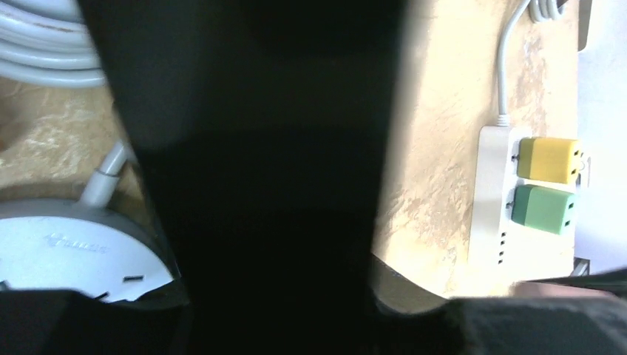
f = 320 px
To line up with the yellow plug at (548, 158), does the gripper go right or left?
right
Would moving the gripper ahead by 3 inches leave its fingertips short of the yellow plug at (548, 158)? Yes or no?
Yes
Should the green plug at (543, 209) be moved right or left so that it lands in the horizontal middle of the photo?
left
